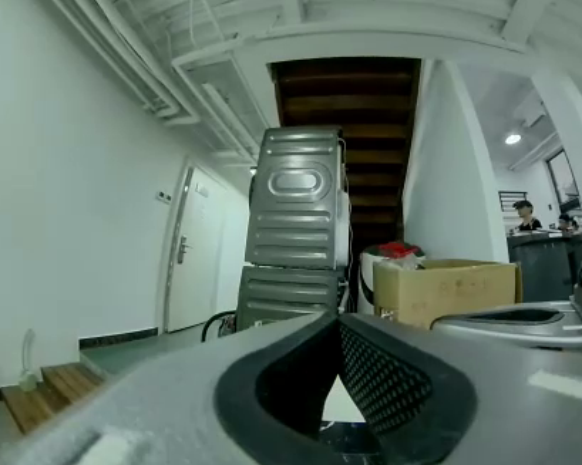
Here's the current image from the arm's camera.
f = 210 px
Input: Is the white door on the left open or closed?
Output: It appears closed.
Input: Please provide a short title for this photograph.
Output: Storage area beneath a staircase
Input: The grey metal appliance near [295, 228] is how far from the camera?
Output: about 1.08 meters
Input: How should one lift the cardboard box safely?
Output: Support it from underneath with both hands and keep it level.
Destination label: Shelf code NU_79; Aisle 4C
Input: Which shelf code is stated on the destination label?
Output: NU_79
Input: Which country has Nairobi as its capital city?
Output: Nairobi is the capital city of Kenya.
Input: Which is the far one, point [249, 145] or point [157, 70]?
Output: point [249, 145]
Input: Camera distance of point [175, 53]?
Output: about 1.48 meters
